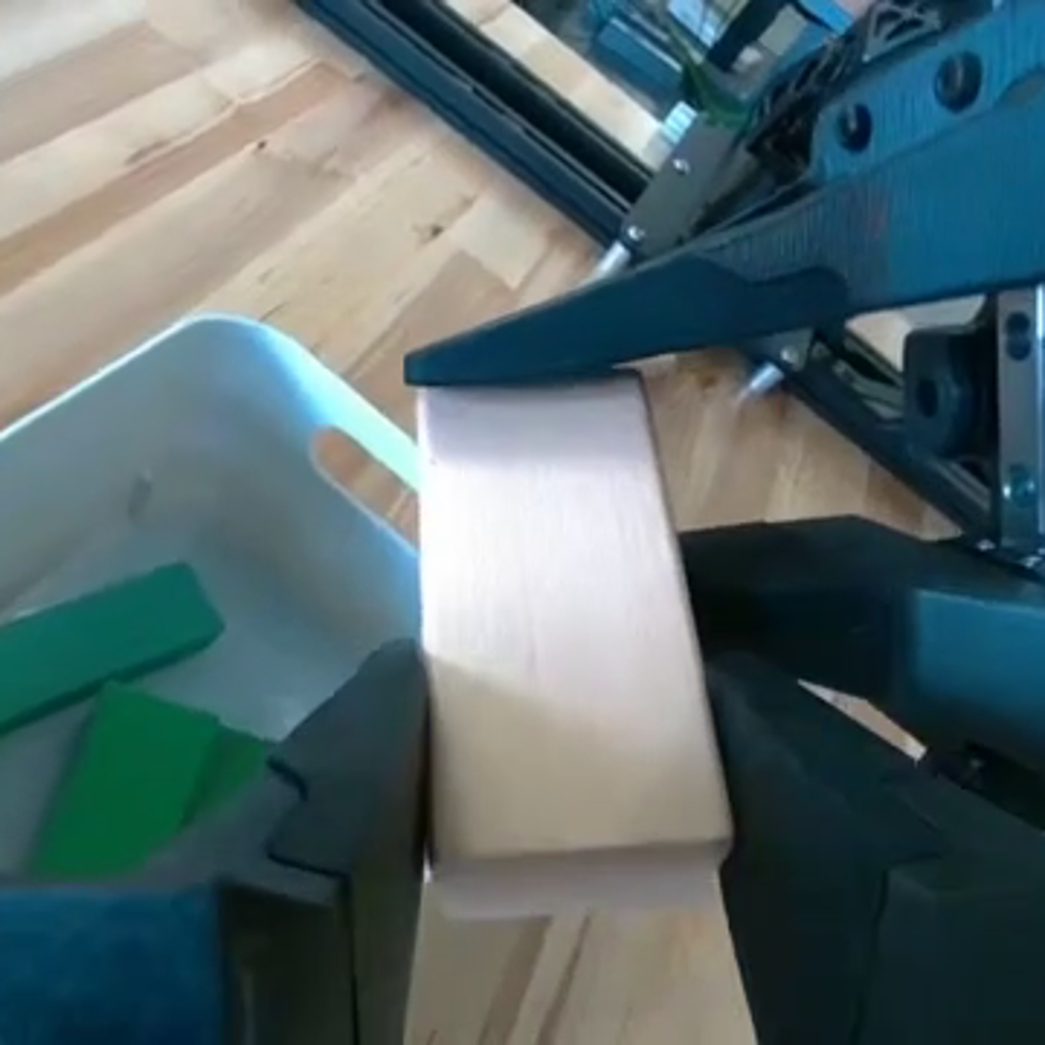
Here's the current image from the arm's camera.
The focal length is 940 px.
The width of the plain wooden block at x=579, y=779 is 0.028m.
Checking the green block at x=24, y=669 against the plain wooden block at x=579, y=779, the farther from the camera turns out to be the green block.
